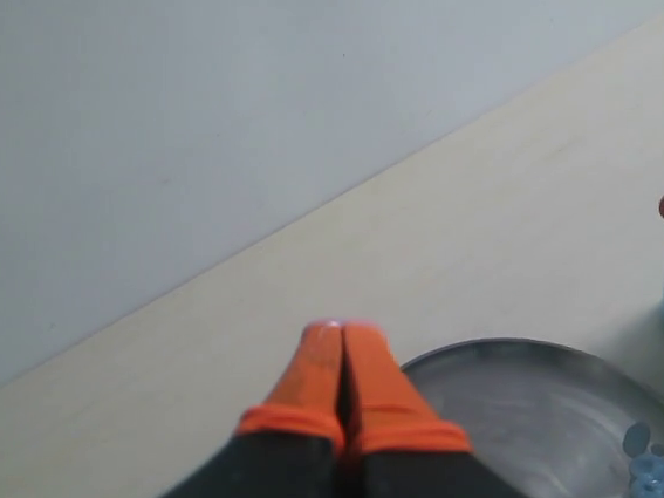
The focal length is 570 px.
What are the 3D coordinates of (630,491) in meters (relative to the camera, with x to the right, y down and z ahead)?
(0.190, 0.154, 0.377)

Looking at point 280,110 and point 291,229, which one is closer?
point 280,110

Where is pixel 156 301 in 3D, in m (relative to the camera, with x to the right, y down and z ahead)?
(-0.197, 0.059, 0.656)

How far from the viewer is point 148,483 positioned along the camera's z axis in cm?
48.3

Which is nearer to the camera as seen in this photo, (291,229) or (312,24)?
(312,24)

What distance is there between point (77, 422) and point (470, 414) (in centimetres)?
35.9

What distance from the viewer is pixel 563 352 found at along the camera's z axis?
449mm

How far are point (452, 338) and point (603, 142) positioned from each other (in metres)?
0.320

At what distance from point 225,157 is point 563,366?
0.385m

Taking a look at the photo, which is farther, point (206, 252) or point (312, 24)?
point (206, 252)

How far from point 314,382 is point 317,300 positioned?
0.494 metres

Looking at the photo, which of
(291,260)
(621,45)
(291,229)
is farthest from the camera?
(621,45)

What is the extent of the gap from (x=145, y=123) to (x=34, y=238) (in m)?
0.152

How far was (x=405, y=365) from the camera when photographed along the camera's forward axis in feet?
1.566

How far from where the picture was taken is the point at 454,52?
0.694 meters

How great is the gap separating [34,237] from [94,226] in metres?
0.053

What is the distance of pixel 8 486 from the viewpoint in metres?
0.519

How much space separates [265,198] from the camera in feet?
2.179

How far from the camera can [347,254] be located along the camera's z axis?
62.6cm

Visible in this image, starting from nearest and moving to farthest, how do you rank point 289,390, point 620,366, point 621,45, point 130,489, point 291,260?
point 289,390
point 620,366
point 130,489
point 291,260
point 621,45

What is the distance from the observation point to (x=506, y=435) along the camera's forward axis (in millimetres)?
427

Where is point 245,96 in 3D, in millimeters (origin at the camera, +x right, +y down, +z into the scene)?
(-90, -158, 593)

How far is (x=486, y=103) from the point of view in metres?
0.761
